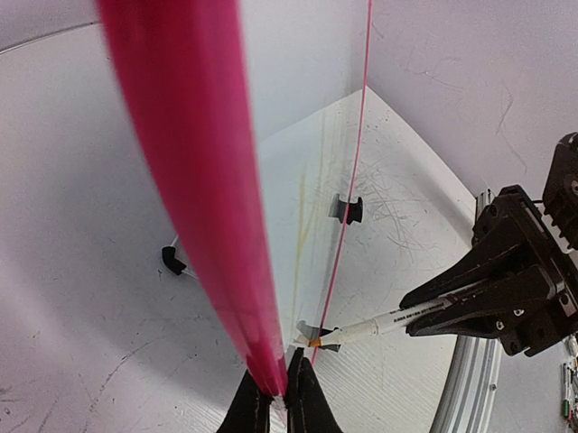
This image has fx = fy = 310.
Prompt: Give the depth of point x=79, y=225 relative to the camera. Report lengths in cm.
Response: About 22.3 cm.

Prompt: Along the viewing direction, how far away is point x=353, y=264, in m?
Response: 0.342 m.

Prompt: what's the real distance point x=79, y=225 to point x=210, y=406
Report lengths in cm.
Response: Around 18.3 cm, point to point.

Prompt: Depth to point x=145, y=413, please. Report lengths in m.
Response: Around 0.176 m.

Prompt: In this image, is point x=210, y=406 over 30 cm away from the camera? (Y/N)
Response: N

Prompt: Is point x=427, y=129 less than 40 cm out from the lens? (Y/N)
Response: N

